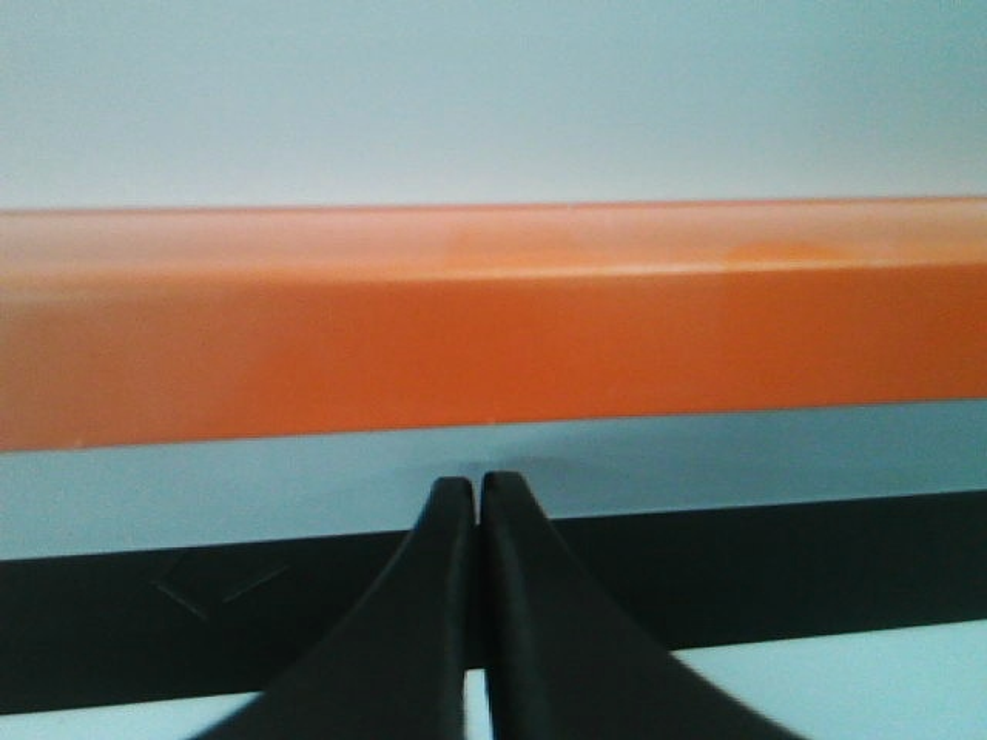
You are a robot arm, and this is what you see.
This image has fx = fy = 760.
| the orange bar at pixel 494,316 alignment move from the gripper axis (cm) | 0.1 right and 4.0 up |
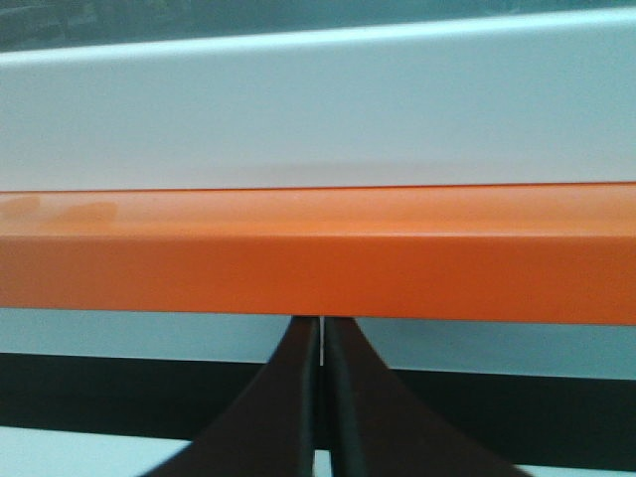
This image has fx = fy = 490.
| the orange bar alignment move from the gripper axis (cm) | 0.0 left and 2.7 up |
